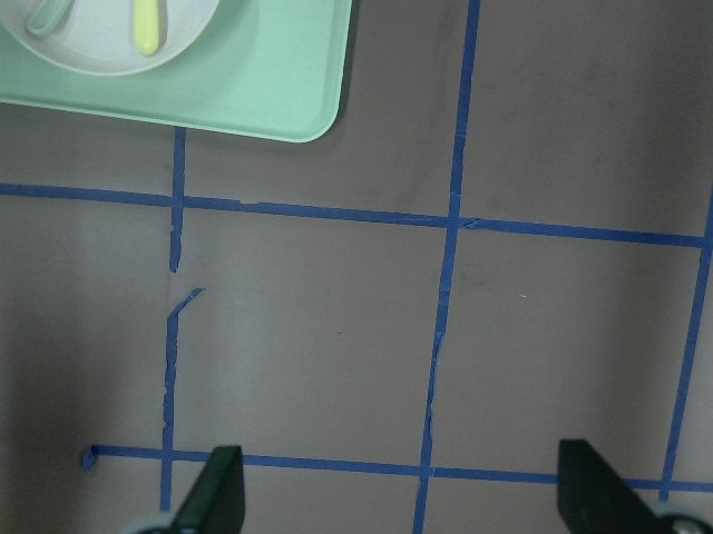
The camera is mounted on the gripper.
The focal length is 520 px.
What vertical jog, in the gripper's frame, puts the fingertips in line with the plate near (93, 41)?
Move 8.7 inches up.
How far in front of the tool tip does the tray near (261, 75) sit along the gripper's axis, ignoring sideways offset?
12.0 inches ahead.
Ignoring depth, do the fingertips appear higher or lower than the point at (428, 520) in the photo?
The fingertips are higher in the photo.
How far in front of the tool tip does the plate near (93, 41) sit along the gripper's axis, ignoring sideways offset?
11.8 inches ahead.
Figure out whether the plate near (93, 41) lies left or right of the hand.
Left, that's it.
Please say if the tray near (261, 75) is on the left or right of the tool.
Left, as far as I can tell.
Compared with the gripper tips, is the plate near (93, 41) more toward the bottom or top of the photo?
The plate near (93, 41) is closer to the top edge than the gripper tips.
